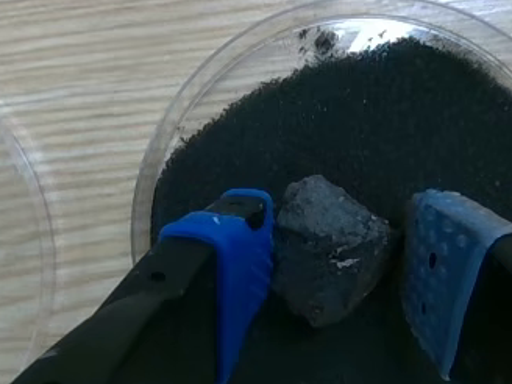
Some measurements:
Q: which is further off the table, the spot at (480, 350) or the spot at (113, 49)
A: spot at (480, 350)
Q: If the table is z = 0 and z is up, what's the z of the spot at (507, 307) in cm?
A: 3.1
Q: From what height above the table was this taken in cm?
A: 13.5
